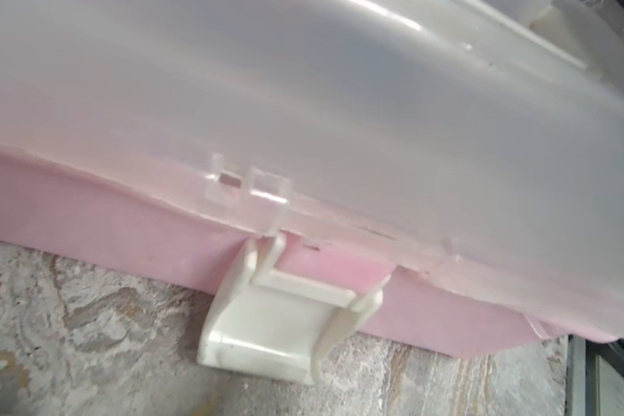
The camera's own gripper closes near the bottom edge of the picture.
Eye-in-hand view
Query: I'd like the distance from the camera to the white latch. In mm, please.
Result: 137 millimeters
